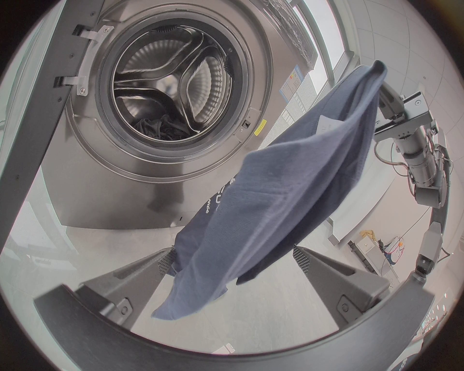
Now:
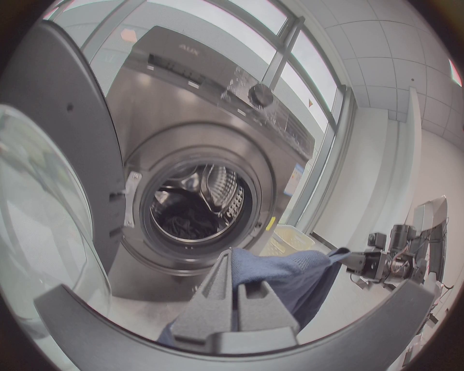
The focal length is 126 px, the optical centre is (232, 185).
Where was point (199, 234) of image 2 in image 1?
[171, 139]
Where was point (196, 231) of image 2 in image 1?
[168, 137]
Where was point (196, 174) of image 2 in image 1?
[175, 79]
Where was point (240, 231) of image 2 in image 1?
[221, 128]
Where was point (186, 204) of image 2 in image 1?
[160, 114]
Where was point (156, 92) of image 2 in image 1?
out of view
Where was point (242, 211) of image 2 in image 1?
[227, 107]
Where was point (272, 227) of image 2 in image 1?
[261, 133]
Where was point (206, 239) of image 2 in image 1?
[179, 140]
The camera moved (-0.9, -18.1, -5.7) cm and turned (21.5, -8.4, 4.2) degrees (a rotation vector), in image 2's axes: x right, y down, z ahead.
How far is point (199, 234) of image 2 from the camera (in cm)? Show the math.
In image 1: (171, 139)
Lens distortion: too large to triangulate
Depth ≈ 46.5 cm
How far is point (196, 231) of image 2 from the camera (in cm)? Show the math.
In image 1: (168, 137)
Lens distortion: too large to triangulate
Depth ≈ 46.8 cm
